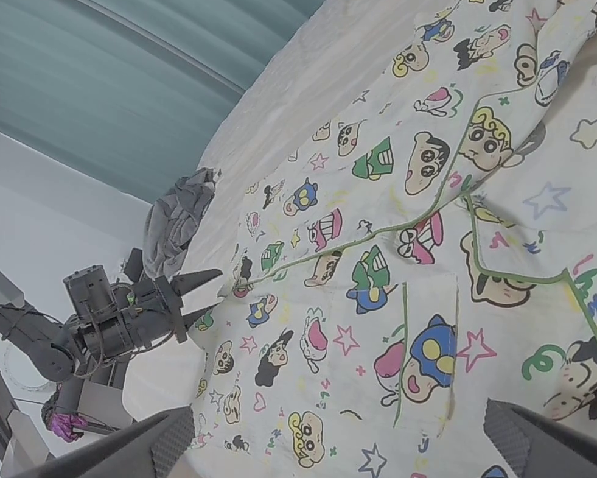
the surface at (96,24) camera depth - 1.4 m.
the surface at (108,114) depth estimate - 2.0 m.
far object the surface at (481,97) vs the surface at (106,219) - The surface at (106,219).
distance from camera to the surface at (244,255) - 0.5 m.
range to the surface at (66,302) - 2.3 m.
